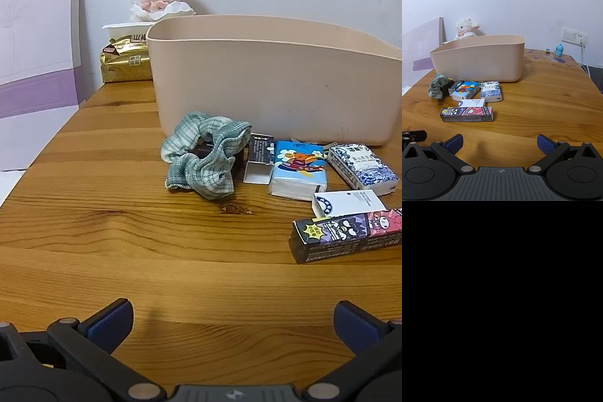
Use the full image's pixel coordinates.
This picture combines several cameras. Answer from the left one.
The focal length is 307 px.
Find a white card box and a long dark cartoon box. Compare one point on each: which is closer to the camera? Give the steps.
White card box: pixel (349, 204), depth ≈ 24.4 cm
Long dark cartoon box: pixel (356, 234), depth ≈ 20.9 cm
Compare the depths: 20.9 < 24.4
Closer: long dark cartoon box
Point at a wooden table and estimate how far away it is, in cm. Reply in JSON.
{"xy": [111, 240], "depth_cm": 22.8}
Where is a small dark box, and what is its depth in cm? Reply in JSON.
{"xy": [259, 151], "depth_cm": 27.5}
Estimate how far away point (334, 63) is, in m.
0.243
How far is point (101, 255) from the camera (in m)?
0.218
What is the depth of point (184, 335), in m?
0.179
